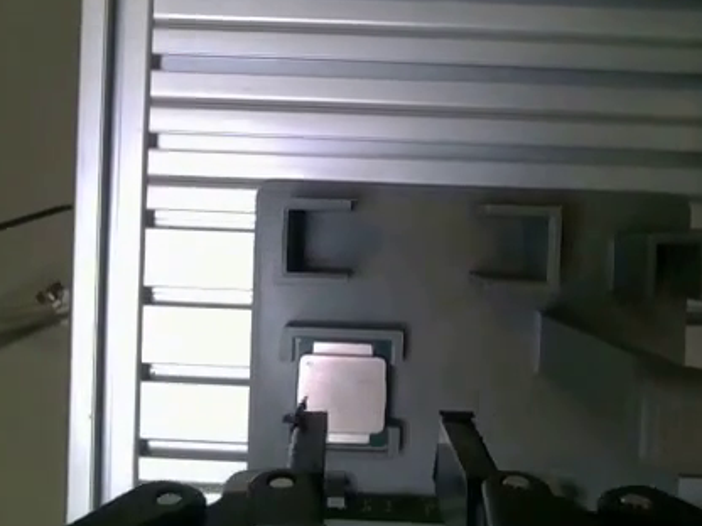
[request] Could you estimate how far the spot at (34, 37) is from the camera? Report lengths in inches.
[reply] 43.4 in
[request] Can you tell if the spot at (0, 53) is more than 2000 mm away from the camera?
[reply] no
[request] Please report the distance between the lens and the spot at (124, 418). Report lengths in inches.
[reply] 13.6 in
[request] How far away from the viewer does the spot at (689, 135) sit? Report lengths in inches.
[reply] 13.3 in
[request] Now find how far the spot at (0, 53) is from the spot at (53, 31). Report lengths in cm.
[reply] 9.9 cm
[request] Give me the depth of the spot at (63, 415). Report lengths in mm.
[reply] 1154 mm
